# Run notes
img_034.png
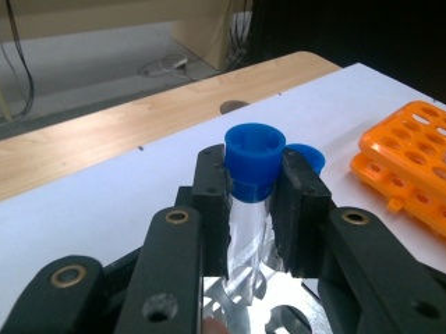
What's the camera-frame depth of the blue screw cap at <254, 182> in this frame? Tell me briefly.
0.094 m.
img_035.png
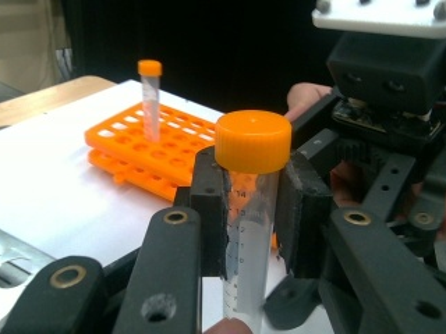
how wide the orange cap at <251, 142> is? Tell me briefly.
That'd be about 0.021 m.
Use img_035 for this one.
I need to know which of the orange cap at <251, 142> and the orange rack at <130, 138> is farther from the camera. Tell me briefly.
Farther: the orange rack
